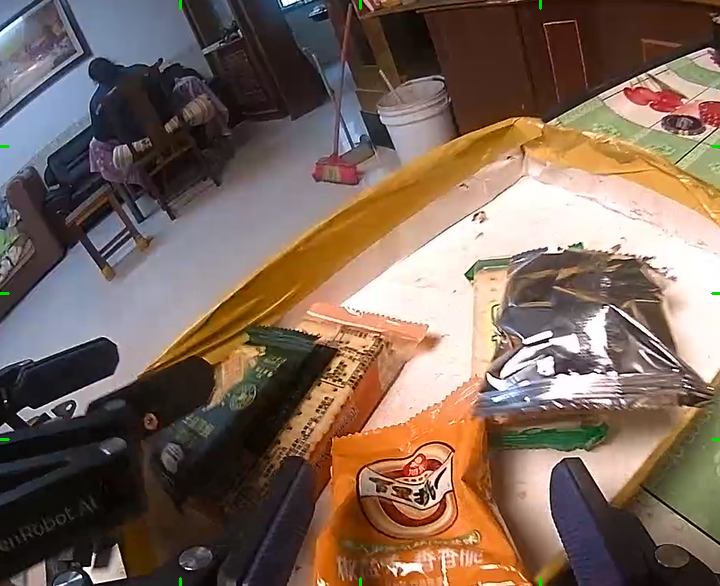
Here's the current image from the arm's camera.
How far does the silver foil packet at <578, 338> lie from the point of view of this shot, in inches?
5 inches.
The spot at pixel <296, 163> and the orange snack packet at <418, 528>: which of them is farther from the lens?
The spot at pixel <296, 163>.
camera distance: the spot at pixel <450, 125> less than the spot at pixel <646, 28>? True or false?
False.
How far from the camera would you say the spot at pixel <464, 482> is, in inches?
5 inches.
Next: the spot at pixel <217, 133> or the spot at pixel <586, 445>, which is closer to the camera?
The spot at pixel <586, 445>.
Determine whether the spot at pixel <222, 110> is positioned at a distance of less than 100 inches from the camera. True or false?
False.
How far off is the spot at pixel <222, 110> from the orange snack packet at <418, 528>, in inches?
138 inches.
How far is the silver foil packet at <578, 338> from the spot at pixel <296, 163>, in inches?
108 inches.
